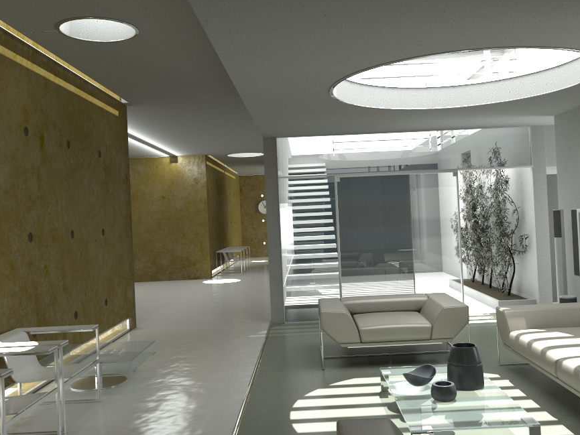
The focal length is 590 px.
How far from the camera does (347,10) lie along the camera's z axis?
3404 millimetres

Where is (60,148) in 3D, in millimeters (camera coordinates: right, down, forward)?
(-2460, -740, 6445)

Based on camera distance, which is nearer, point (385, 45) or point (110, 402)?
point (385, 45)

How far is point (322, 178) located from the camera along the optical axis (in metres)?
8.62

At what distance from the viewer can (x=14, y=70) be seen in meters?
5.50

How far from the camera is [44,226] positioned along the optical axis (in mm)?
5992

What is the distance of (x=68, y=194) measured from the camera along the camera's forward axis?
6.61 meters

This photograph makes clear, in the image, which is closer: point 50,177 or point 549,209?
point 50,177

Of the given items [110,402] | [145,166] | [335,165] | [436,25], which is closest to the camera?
[436,25]

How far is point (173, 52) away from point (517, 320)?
4323 millimetres

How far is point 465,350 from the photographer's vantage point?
4.32 metres

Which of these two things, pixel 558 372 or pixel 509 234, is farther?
pixel 509 234

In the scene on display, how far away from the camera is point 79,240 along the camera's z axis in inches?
271

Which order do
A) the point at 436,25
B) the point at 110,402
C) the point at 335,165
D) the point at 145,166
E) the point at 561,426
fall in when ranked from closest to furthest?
the point at 436,25, the point at 561,426, the point at 110,402, the point at 335,165, the point at 145,166

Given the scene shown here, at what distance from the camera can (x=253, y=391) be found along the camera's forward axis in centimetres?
528

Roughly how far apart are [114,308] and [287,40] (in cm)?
523

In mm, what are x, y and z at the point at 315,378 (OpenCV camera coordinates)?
(241, 1514, 5606)

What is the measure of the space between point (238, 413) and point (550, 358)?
7.97ft

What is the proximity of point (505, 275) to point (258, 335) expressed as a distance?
4.23 metres

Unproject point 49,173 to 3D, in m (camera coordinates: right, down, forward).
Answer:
(-2.45, -0.45, 6.17)

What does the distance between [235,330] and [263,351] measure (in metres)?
1.51

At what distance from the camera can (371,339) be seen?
5847 mm

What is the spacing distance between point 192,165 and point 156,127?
16.0ft
